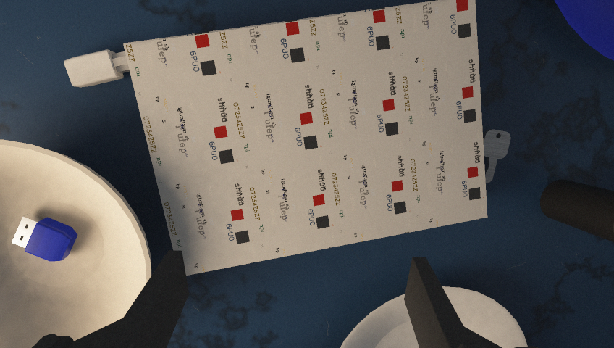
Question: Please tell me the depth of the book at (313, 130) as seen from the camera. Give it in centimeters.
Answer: About 23.0 centimeters from the camera.

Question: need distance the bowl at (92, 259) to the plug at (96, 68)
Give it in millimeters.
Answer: The distance is about 136 millimeters.

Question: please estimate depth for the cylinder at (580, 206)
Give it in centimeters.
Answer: Approximately 25.7 centimeters.

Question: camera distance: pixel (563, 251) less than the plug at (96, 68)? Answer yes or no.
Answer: no

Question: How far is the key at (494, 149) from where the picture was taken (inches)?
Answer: Somewhere near 10.9 inches.

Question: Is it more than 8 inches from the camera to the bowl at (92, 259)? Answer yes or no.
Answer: yes

